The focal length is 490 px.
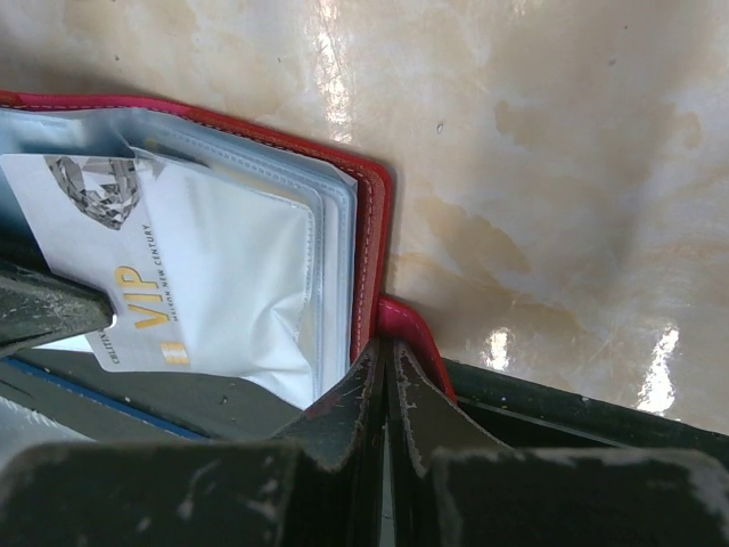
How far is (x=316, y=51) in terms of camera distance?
10.6 cm

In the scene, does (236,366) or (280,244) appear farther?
(236,366)

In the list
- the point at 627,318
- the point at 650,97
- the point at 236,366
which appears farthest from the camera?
the point at 236,366

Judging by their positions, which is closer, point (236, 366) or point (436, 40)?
point (436, 40)

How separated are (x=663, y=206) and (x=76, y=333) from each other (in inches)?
6.62

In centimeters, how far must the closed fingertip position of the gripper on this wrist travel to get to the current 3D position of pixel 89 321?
9.5

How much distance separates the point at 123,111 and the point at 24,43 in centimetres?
4.5

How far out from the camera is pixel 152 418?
26.4 centimetres

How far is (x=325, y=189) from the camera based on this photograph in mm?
118

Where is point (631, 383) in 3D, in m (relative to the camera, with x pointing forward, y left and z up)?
(0.118, -0.067, -0.027)

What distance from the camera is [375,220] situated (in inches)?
4.79

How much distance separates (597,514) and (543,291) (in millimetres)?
90

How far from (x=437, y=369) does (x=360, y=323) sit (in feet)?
0.08

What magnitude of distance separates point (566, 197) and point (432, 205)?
3.0 centimetres

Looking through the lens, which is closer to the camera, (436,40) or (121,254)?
(436,40)

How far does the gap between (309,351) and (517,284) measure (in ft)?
0.23

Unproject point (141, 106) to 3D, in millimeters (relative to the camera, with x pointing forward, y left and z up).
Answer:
(132, 58, 43)

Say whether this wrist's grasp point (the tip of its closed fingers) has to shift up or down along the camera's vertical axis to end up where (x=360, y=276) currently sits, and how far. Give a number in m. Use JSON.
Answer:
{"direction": "up", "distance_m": 0.021}

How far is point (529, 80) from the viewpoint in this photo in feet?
0.29

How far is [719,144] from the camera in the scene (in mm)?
81

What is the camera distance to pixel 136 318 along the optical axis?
16.7 centimetres

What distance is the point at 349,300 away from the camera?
0.446ft

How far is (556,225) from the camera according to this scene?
10.3 centimetres

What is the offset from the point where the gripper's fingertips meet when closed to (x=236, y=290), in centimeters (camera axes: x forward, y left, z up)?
(0.1, 4.5, 1.7)

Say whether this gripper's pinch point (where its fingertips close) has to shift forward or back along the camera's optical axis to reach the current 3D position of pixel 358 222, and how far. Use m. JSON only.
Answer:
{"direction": "back", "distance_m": 0.024}

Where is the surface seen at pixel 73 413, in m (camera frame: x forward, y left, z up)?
(0.307, 0.175, -0.084)

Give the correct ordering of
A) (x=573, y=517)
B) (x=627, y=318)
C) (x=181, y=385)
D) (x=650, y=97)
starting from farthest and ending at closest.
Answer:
(x=181, y=385) > (x=627, y=318) > (x=650, y=97) > (x=573, y=517)
